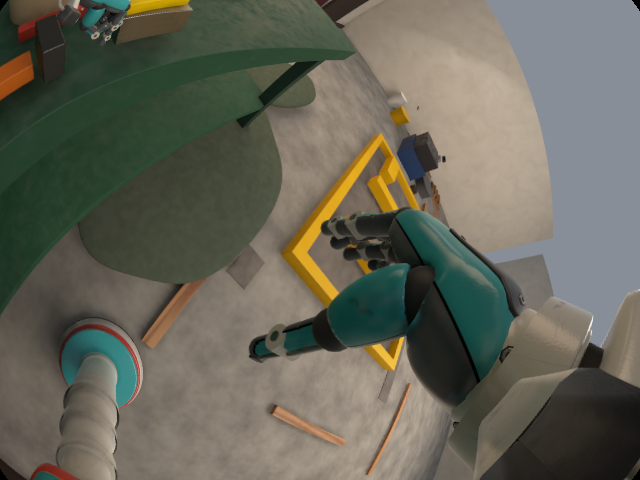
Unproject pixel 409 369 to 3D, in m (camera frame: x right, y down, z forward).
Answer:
(1.166, 1.687, 2.623)

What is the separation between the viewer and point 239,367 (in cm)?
113.1

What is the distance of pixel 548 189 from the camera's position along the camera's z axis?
3.773 metres

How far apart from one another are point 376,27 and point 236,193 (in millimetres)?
5003

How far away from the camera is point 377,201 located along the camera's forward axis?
258.3 centimetres

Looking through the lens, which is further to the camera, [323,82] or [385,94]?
[385,94]

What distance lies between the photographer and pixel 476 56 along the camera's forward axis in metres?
2.970

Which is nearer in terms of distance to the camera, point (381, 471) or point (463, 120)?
point (381, 471)

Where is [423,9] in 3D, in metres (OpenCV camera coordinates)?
(2.046, -4.556, 2.765)

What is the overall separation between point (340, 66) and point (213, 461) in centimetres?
456.4

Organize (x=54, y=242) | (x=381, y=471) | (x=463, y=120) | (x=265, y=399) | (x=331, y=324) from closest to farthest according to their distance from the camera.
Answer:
(x=331, y=324) < (x=54, y=242) < (x=265, y=399) < (x=381, y=471) < (x=463, y=120)

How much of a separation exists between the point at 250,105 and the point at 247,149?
304 millimetres

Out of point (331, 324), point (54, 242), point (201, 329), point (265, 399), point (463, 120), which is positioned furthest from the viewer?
point (463, 120)

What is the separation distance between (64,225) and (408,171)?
4.264 metres

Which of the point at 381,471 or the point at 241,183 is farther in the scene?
the point at 381,471

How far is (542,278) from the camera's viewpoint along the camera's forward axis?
535.0cm

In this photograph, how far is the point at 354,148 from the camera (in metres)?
2.588

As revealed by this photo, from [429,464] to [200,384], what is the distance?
531.3 cm

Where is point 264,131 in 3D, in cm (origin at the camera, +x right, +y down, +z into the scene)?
(-37.9, -74.1, 147.6)

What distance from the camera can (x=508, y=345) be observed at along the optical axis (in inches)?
1.27

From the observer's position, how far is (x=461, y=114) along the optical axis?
396.2 cm

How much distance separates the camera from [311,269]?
5.027 ft

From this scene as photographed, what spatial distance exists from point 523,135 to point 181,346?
635.5 centimetres
